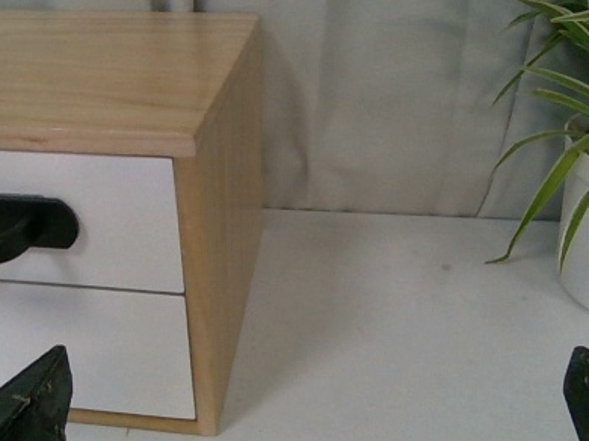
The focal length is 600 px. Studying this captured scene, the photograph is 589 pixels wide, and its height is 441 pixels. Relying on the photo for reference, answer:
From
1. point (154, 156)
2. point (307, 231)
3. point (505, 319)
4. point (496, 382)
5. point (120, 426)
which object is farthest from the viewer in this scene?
point (307, 231)

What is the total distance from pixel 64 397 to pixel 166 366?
26.1cm

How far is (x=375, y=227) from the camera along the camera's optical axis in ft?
2.004

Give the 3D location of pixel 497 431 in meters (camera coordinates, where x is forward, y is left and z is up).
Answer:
(0.400, -0.133, -0.138)

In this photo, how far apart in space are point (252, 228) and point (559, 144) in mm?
294

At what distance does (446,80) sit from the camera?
1.789 feet

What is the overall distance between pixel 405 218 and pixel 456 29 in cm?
19.4

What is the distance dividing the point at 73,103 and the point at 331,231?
0.339 metres

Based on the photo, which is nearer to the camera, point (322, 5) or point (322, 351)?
point (322, 351)

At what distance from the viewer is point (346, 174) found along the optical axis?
1.982 feet

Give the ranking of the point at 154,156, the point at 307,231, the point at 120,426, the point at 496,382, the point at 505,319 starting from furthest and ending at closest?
the point at 307,231, the point at 505,319, the point at 496,382, the point at 120,426, the point at 154,156

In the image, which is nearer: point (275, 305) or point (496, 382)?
point (496, 382)

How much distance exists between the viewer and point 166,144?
0.274 metres

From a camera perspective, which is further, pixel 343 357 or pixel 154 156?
pixel 343 357

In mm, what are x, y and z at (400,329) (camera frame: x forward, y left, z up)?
(483, -84, -87)

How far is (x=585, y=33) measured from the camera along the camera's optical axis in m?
0.454

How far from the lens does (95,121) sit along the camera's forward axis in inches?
11.22

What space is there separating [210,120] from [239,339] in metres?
0.213

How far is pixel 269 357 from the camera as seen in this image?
0.448m

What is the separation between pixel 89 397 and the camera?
0.368m

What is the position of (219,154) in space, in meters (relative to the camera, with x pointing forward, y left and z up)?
(0.334, 0.042, 0.037)

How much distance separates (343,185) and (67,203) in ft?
1.176

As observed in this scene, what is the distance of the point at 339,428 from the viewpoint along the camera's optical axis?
1.293ft
